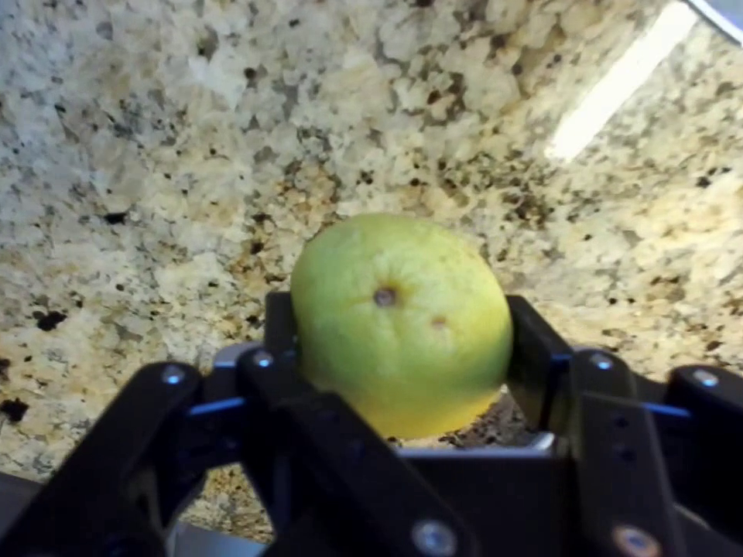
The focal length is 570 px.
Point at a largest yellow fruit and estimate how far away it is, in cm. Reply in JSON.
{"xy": [402, 314], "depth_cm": 13.9}
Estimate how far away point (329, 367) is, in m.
0.144
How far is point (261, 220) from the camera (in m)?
0.281
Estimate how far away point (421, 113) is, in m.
0.254
